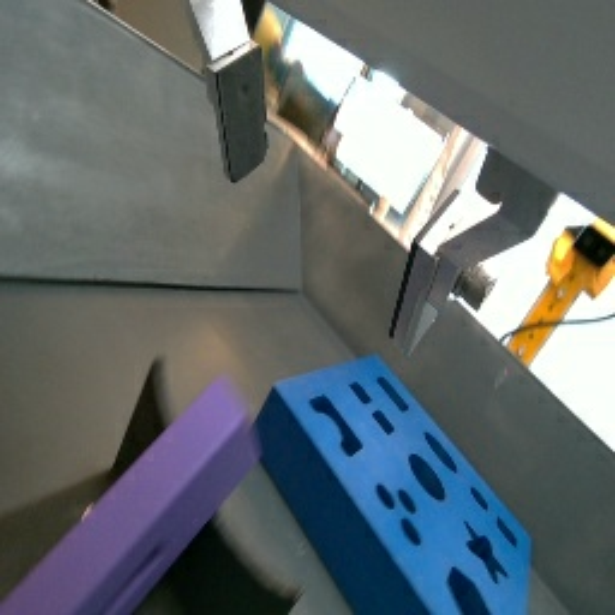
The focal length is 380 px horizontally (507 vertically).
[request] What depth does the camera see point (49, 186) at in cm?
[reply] 31.5
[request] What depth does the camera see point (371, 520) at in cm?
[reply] 26.8
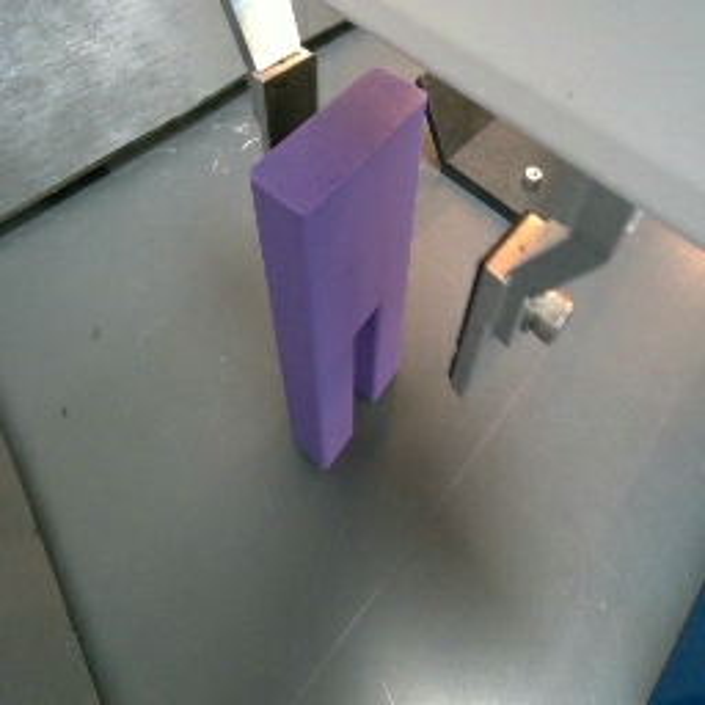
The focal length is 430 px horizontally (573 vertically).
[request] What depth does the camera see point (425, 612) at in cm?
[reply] 15.3
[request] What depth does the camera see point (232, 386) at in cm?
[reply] 19.7
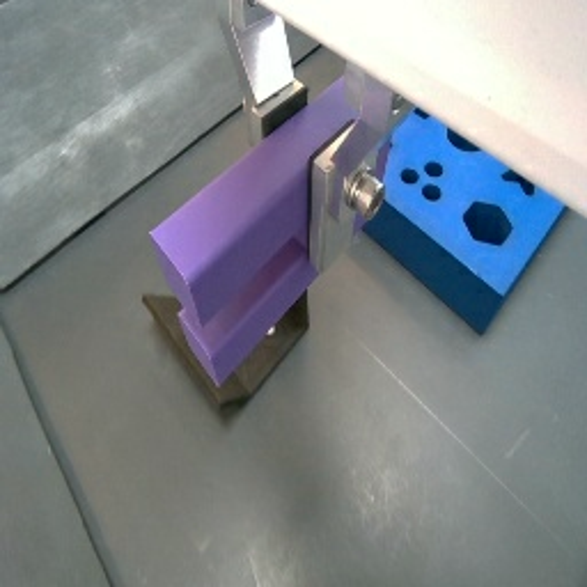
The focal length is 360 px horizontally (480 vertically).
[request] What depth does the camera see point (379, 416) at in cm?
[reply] 30.8
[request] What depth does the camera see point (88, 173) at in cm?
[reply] 43.5
